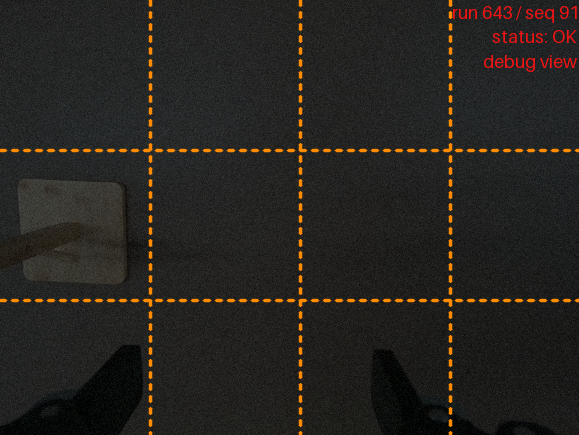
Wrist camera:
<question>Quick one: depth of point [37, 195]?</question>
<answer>approx. 0.586 m</answer>
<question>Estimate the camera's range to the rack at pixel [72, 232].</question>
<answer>approx. 0.572 m</answer>
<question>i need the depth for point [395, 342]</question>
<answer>approx. 0.640 m</answer>
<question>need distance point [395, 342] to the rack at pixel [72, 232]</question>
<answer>approx. 0.533 m</answer>
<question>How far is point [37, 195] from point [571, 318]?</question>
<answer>approx. 0.868 m</answer>
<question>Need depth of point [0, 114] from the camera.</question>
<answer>approx. 0.577 m</answer>
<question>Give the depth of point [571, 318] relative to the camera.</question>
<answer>approx. 0.640 m</answer>
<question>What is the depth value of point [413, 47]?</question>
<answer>approx. 0.574 m</answer>
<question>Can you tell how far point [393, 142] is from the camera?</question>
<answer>approx. 0.594 m</answer>
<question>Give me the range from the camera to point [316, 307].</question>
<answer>approx. 0.630 m</answer>
